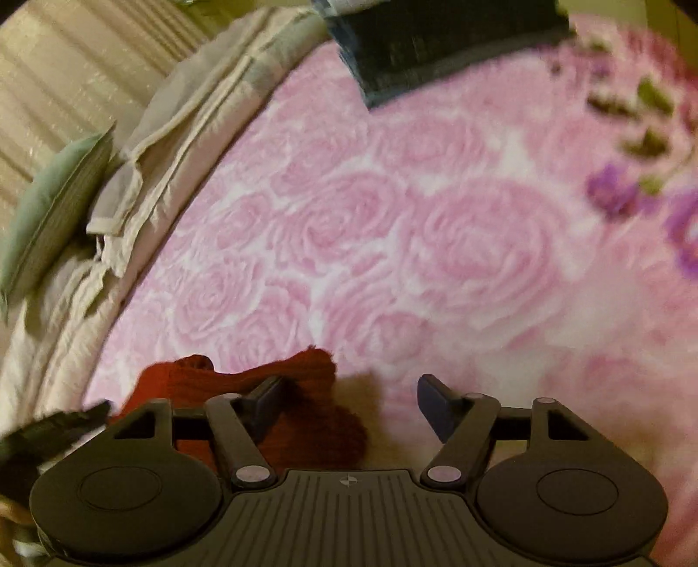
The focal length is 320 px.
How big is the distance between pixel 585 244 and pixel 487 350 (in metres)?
0.109

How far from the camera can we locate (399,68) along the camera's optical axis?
0.354 m

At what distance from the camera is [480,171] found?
0.868ft

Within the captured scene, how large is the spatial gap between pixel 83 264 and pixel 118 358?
0.684 feet

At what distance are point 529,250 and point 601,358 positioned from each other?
94 millimetres

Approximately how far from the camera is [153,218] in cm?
51.0

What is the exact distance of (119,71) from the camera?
1148mm

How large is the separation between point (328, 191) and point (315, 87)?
13.96 inches

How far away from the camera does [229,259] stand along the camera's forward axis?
0.394m

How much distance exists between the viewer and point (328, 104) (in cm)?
47.5

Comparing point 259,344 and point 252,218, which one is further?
point 252,218

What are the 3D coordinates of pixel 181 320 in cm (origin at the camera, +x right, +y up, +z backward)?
(-22.2, -2.4, -39.4)

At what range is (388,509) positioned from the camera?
0.049 m

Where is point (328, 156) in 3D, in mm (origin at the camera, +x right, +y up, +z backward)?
(-27, 186, -394)

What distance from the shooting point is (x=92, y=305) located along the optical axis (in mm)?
471

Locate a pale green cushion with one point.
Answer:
(48,205)

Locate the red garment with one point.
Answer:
(293,391)

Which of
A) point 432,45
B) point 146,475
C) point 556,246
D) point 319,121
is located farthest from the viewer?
point 319,121
